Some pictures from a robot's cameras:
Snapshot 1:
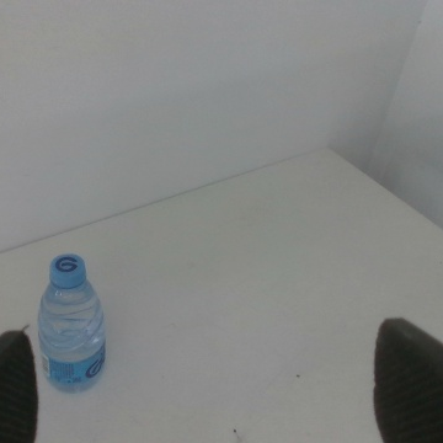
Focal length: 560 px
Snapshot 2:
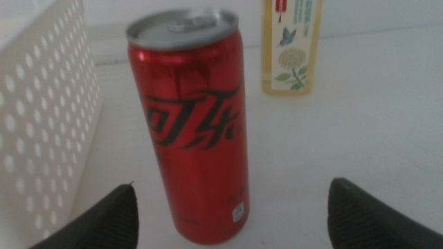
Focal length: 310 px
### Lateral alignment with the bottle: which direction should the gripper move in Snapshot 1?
left

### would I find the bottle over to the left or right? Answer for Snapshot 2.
right

